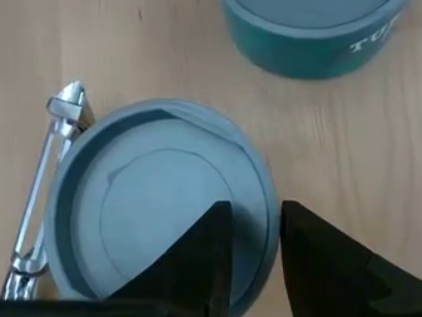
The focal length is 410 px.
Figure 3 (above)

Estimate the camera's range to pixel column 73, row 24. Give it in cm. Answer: ~16.2 centimeters
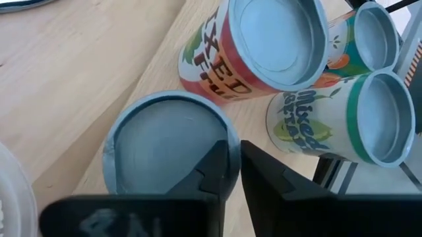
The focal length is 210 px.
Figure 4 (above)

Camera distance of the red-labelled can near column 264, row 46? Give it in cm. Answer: ~11.0 centimeters
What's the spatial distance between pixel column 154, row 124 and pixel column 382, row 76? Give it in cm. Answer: ~15.4 centimeters
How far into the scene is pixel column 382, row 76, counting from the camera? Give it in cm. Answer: ~14.5 centimeters
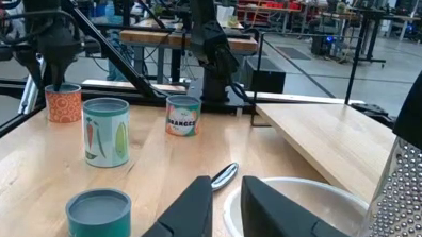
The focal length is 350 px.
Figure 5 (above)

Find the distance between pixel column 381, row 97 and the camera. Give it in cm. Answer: ~293.2 centimeters
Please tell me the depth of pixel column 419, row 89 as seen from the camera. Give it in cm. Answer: ~18.3 centimeters
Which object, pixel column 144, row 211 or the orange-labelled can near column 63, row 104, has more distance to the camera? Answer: The orange-labelled can near column 63, row 104
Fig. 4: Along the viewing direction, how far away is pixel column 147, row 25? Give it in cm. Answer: ~20.5 centimeters
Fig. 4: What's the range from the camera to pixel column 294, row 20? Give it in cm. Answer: ~12.0 centimeters
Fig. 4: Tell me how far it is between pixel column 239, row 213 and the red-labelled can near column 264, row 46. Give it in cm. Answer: ~14.3 centimeters
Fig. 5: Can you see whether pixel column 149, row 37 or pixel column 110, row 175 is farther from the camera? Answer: Pixel column 149, row 37
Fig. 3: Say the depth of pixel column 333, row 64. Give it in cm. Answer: ~12.6 centimeters
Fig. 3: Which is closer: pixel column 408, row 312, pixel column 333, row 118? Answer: Pixel column 408, row 312
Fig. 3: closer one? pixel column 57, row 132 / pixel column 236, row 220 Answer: Pixel column 236, row 220
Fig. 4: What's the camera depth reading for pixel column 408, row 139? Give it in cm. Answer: ~14.5 centimeters
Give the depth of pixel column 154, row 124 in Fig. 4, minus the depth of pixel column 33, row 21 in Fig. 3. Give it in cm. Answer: -5.5 centimeters
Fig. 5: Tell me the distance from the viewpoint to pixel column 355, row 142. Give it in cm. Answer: ~52.8 centimeters
